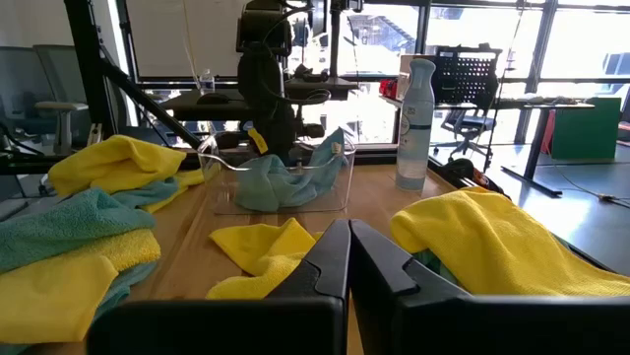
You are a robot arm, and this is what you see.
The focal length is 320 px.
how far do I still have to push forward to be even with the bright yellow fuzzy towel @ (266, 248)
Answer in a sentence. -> The gripper's remaining advance to be level with the bright yellow fuzzy towel @ (266, 248) is 263mm.
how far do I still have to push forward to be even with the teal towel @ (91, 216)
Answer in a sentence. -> The gripper's remaining advance to be level with the teal towel @ (91, 216) is 196mm.
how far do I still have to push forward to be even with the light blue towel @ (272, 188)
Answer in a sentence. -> The gripper's remaining advance to be level with the light blue towel @ (272, 188) is 380mm.
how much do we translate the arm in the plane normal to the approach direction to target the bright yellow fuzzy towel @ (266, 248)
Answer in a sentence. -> Along its own axes, the gripper should go toward the bright yellow fuzzy towel @ (266, 248) by 82mm to the left and 176mm down.
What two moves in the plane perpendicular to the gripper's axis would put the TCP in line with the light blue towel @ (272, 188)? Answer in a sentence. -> Aligning the claw with the light blue towel @ (272, 188) in gripper coordinates takes 89mm to the left and 141mm down.
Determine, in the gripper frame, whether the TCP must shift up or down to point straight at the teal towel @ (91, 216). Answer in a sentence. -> In the end effector's frame, pointing straight at the teal towel @ (91, 216) requires the gripper to move down.
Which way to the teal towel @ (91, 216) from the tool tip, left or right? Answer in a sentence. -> For alignment with the teal towel @ (91, 216), the direction of travel is left.
